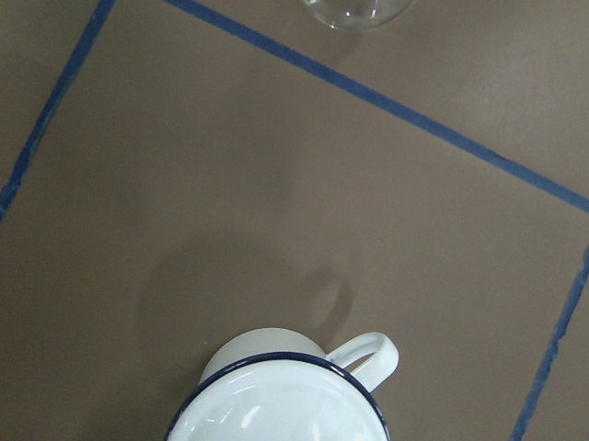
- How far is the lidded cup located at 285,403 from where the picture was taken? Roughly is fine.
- 0.19 meters
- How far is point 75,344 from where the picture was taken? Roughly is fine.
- 0.28 meters
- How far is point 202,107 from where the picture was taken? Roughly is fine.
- 0.29 meters
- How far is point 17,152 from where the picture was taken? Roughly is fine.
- 0.28 meters
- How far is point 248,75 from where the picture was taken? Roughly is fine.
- 0.30 meters
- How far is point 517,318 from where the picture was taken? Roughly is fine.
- 0.31 meters
